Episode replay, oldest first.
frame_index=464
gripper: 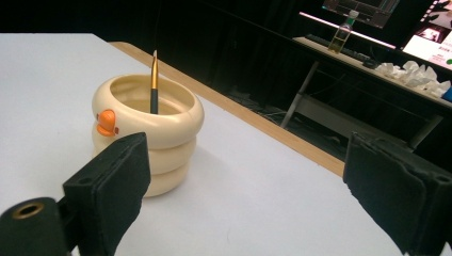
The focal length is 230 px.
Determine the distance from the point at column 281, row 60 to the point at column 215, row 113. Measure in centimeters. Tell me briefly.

About 178 cm apart.

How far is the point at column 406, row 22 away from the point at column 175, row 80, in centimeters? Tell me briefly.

It's about 146 cm.

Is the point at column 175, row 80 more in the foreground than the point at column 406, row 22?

Yes

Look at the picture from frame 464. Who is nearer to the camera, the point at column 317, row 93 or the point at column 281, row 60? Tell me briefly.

The point at column 317, row 93 is the nearer one.

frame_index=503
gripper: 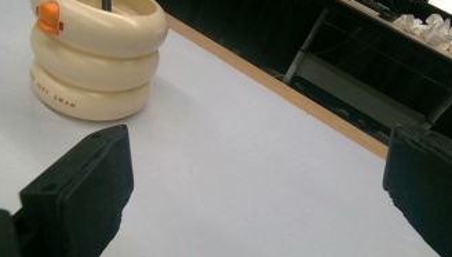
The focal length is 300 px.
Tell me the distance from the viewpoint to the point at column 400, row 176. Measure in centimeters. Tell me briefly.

Approximately 9 cm.

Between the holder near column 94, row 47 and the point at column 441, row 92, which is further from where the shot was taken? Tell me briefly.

The point at column 441, row 92, it's more distant.

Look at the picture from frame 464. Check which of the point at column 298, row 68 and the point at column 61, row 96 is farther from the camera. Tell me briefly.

The point at column 298, row 68, I'd say.

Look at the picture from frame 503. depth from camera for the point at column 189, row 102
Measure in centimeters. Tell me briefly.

It's roughly 35 cm from the lens.

